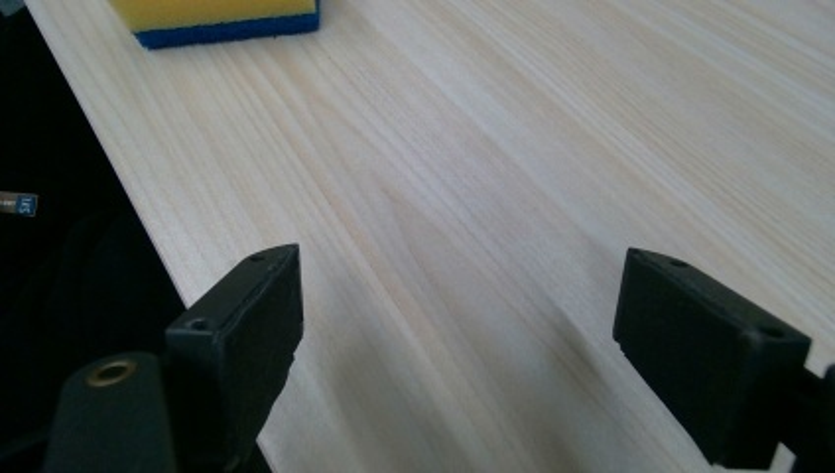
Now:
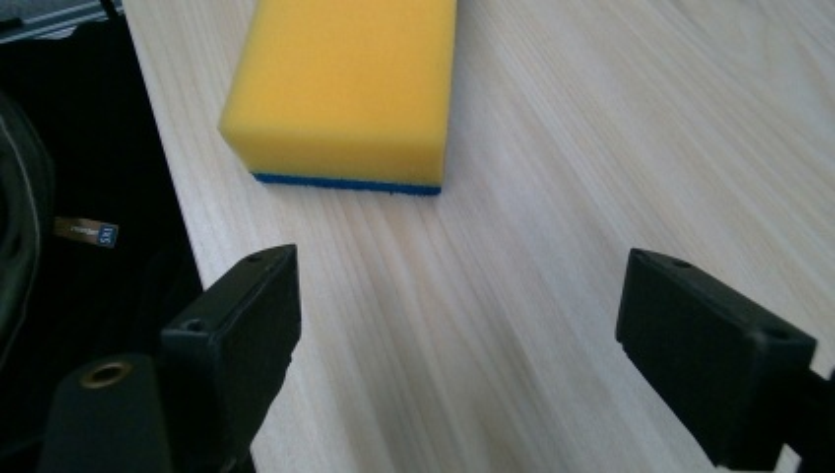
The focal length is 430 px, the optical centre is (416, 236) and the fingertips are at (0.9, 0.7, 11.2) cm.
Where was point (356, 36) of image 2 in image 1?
out of view
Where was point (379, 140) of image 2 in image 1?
out of view
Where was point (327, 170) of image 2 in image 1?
[205, 13]
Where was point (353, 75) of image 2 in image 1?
out of view
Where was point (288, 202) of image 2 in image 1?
[181, 68]
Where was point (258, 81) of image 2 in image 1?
out of view
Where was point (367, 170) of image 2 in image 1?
[242, 6]
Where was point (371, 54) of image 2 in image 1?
out of view
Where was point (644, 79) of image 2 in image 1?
out of view
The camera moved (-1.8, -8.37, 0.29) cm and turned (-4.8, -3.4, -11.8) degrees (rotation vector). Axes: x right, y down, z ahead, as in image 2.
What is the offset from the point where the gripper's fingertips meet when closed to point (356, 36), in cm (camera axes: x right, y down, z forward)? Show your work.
Same point in image 1: out of view, so can't triangulate
Estimated depth ≈ 14.1 cm
Right of the camera = (x - centre x) · depth / focal length = (356 - 416) · 14.1 / 430 = -2.0 cm
Down from the camera = (y - centre y) · depth / focal length = (36 - 236) · 14.1 / 430 = -6.6 cm
Offset = (right, down, depth) - fingertips = (-2.0, -6.6, 14.1) - (0.9, 0.7, 11.2) = (-2.9, -7.3, 2.9) cm
If I closed now, would that point be between the fingertips? no
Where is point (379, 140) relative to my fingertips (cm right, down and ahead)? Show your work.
Same point in image 1: out of view, so can't triangulate
Estimated depth ≈ 12.9 cm
Right of the camera = (x - centre x) · depth / focal length = (379 - 416) · 12.9 / 430 = -1.1 cm
Down from the camera = (y - centre y) · depth / focal length = (140 - 236) · 12.9 / 430 = -2.9 cm
Offset = (right, down, depth) - fingertips = (-1.1, -2.9, 12.9) - (0.9, 0.7, 11.2) = (-2.0, -3.6, 1.7) cm
If I closed now, would that point be between the fingertips? no
